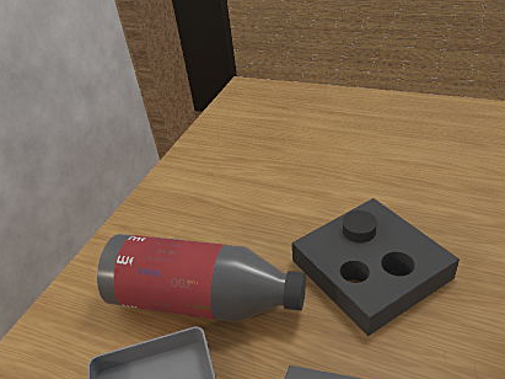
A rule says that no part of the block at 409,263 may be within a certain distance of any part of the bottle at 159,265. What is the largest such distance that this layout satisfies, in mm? Approximately 18 mm.
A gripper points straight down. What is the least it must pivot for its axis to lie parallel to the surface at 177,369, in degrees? Approximately 90 deg.
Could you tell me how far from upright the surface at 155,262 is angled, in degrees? Approximately 68 deg.
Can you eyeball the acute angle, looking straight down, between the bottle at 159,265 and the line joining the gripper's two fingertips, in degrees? Approximately 15 deg.
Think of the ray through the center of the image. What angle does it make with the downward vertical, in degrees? Approximately 51 deg.
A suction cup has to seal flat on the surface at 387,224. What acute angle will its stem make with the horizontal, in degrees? Approximately 90 deg.
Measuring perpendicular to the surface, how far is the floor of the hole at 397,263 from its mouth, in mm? Approximately 24 mm.
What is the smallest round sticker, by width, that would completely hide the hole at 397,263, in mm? Approximately 27 mm.
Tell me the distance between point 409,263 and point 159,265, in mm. Approximately 209 mm.
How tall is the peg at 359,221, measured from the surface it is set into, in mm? Approximately 12 mm.
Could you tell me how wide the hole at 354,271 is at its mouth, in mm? Approximately 24 mm.
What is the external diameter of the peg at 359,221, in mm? Approximately 29 mm.
